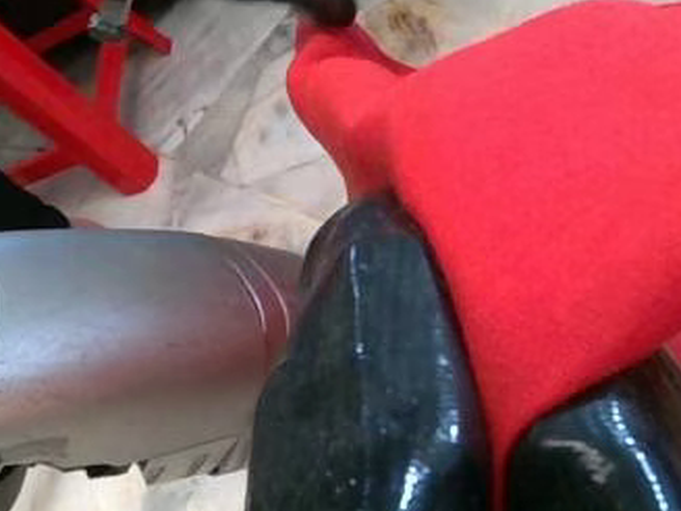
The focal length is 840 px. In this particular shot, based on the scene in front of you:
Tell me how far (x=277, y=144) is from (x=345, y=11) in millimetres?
803

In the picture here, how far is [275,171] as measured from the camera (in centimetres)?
109.6

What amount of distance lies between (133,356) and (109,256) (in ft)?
0.134

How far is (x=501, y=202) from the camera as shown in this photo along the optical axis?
0.208ft

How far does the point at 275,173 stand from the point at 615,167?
1042mm

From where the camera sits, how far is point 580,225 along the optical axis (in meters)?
0.060

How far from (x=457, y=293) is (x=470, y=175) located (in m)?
0.011

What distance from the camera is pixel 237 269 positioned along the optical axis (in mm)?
335

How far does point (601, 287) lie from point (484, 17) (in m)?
1.044

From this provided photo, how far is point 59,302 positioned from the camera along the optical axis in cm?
29.0

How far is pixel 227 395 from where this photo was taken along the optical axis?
12.54 inches

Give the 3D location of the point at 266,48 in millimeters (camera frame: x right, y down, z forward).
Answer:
(-108, -303, 1227)

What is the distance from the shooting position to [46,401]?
10.89 inches

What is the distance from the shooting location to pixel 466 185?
0.215 feet

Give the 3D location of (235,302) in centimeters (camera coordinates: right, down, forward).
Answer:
(-4.0, 1.8, 32.3)

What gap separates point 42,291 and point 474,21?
33.88 inches

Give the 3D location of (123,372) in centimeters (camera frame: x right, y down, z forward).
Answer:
(-7.5, 4.0, 29.1)

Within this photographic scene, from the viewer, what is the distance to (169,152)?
1220mm
